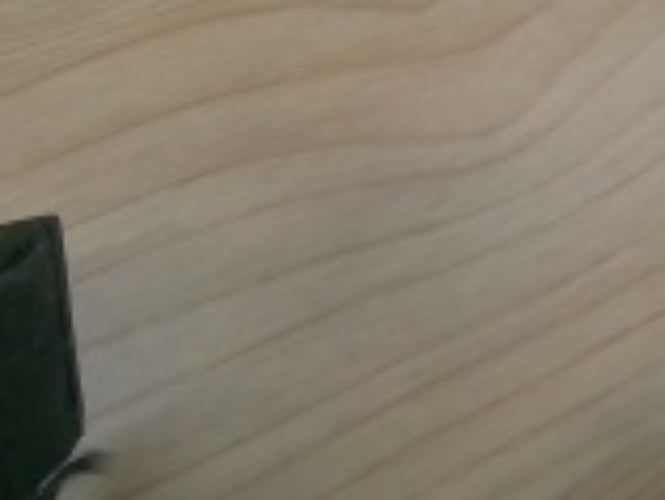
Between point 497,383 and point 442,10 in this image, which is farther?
point 442,10

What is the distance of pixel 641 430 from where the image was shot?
0.117 meters

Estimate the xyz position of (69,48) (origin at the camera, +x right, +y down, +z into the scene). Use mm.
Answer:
(-39, -30, 142)

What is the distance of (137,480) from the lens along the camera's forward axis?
114 mm

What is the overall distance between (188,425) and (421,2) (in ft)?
0.250

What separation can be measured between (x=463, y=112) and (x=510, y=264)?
0.085 ft

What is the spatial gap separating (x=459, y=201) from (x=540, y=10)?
0.039 meters

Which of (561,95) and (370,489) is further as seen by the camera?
(561,95)

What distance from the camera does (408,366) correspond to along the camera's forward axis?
12.0cm

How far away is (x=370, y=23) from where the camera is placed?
0.476 ft

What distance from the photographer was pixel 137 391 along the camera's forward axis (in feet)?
0.388

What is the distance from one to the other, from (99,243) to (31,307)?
45mm

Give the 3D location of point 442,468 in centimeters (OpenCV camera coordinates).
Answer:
(1.4, 2.7, 11.4)

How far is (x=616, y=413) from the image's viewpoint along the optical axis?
118 mm

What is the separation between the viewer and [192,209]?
5.12 inches

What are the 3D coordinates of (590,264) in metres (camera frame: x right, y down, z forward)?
(0.036, 0.002, 0.126)

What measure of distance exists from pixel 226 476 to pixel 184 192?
0.040 meters

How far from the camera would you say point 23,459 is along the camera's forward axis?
83 millimetres

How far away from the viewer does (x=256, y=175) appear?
0.133m

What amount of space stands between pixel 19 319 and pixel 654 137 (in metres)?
0.096
